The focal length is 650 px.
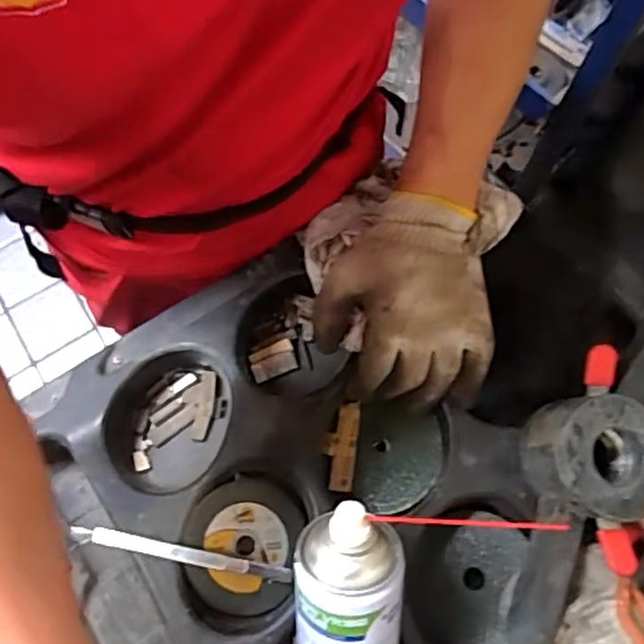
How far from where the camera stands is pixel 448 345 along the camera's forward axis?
491 millimetres

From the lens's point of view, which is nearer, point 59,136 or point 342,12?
point 342,12

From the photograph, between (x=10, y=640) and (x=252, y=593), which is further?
(x=252, y=593)

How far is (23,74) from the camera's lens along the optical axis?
0.847 feet

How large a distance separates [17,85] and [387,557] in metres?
0.32

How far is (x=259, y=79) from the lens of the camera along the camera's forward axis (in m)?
0.33

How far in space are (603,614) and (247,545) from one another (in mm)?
258

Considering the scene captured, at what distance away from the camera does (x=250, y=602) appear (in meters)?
0.51

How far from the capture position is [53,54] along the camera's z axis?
24.9 cm

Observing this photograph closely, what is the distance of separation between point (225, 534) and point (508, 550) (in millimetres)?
218

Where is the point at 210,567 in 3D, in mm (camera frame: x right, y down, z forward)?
(-84, 186, 504)

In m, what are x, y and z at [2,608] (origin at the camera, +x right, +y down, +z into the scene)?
(-0.152, 0.136, 0.317)

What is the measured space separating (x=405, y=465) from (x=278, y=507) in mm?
107

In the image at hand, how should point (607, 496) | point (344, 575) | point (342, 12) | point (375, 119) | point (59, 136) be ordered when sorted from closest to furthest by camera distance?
point (342, 12) < point (59, 136) < point (344, 575) < point (607, 496) < point (375, 119)

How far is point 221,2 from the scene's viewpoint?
0.782 ft

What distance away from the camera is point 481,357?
493mm

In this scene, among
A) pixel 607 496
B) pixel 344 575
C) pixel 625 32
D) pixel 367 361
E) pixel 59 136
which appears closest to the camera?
pixel 59 136

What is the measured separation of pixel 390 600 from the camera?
0.38m

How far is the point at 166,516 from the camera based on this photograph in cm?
52.7

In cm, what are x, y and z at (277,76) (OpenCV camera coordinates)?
(-2.3, -12.8, 33.1)

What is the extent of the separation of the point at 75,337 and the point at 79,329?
20mm

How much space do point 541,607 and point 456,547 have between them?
0.11 m
